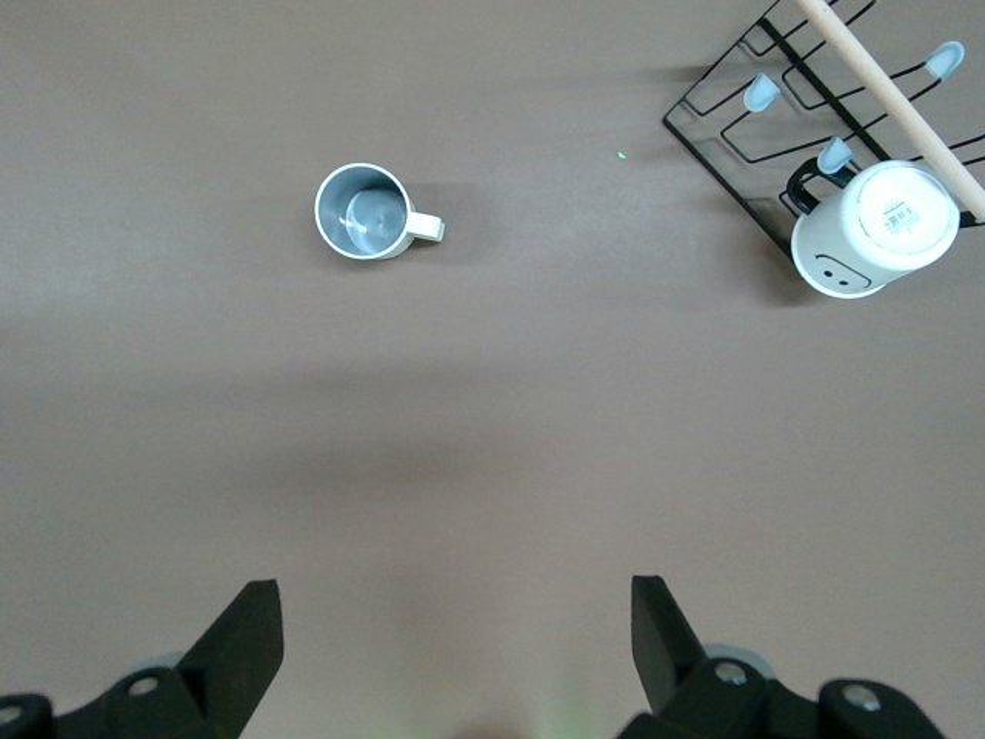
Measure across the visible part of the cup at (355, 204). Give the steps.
Actual span ≈ 9.2 cm
Edge pixels: (326, 177), (404, 250)
Apparent span = √((404 - 326)² + (250 - 177)²) = 107 px
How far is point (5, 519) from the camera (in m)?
0.669
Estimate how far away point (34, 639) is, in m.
0.690
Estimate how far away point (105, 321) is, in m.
0.631
